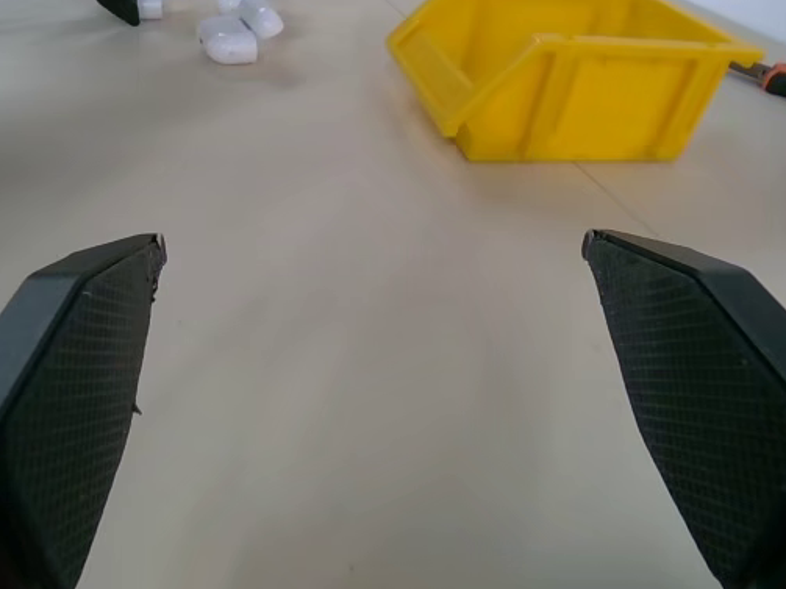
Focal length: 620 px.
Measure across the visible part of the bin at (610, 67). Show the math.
Physical size: about 19.0 cm
Opposite edges: (402, 67), (727, 67)
Apparent size = 727 - 402 = 325 px
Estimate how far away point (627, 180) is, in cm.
38.6
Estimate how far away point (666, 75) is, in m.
0.350
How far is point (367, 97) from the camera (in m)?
0.429
